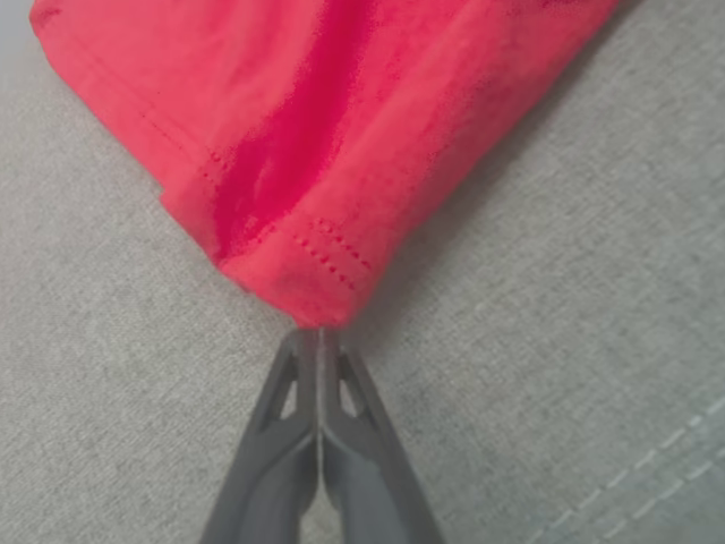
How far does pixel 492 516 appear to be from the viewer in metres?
0.11

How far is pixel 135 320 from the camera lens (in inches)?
6.05

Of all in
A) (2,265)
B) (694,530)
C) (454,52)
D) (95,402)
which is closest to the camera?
(694,530)

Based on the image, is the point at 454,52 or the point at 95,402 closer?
the point at 454,52

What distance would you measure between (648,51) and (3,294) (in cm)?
20.7

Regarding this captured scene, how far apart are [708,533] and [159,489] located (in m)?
0.11

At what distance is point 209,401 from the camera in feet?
0.44

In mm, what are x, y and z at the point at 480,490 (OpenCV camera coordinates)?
(23, 42, 110)

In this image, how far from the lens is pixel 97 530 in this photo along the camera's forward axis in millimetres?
135

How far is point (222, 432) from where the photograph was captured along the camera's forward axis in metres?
0.13

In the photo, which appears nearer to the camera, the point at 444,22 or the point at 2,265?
the point at 444,22

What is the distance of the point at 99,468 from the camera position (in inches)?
5.55

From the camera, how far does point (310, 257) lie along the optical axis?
0.12 m

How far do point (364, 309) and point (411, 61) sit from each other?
0.06m

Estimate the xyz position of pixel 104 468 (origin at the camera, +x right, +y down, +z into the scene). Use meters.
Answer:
(-0.067, 0.051, 0.140)

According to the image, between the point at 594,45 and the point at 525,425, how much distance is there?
0.08 m

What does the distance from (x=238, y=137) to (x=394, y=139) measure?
1.67 inches

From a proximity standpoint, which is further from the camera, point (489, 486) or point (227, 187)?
point (227, 187)

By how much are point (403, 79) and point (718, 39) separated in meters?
0.07

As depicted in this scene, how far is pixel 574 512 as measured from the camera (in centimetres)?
10.5

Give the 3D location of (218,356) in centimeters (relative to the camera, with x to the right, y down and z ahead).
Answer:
(-3.6, 2.1, 13.8)

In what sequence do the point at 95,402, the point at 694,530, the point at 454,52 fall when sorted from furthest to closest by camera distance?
the point at 95,402
the point at 454,52
the point at 694,530

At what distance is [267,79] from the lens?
150mm
